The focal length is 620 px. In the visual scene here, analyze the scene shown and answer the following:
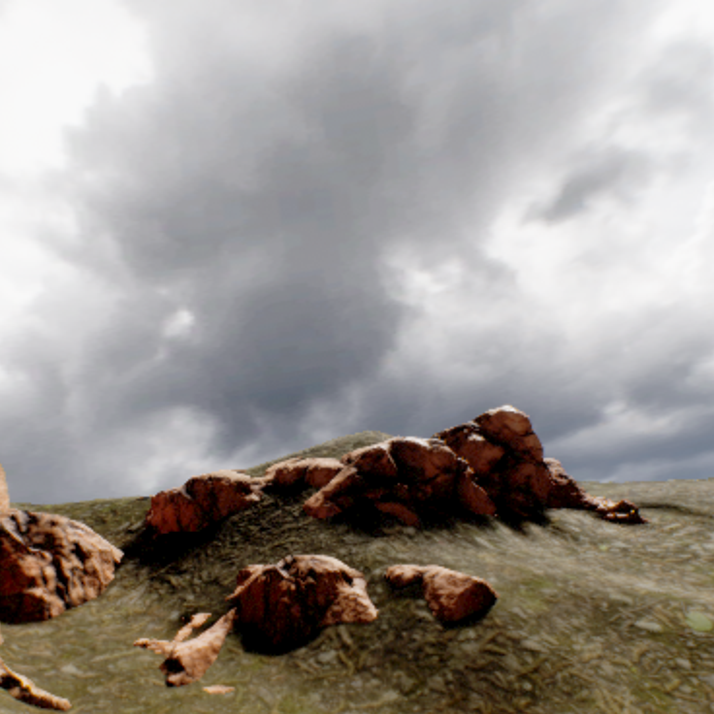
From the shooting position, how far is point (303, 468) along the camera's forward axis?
40305 mm

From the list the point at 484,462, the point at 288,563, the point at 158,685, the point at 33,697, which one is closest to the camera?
the point at 33,697

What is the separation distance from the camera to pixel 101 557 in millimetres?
34869

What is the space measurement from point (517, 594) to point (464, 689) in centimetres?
653

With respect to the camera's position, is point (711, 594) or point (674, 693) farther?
point (711, 594)

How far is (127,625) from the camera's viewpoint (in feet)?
96.6

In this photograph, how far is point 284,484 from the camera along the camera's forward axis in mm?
40130

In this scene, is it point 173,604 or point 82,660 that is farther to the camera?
point 173,604

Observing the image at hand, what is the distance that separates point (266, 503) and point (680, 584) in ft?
77.9

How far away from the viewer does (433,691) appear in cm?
2210

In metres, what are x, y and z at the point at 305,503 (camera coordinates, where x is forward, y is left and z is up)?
(37.40, 3.28, -9.38)

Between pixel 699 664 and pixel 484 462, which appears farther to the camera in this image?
pixel 484 462

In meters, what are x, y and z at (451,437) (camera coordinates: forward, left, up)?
(47.49, -6.98, -6.60)

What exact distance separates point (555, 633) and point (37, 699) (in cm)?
2039

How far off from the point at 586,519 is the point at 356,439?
56.0ft

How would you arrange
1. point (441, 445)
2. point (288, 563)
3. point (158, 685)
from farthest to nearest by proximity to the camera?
point (441, 445)
point (288, 563)
point (158, 685)

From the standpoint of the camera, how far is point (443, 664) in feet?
76.5

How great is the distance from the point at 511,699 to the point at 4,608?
81.2ft

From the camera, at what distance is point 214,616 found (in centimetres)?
2912

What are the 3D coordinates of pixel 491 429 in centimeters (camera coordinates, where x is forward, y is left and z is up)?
(4731, -996, -597)

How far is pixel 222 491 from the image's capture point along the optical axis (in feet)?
131

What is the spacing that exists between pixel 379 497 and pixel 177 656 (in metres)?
15.0

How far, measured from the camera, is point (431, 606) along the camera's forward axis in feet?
87.2
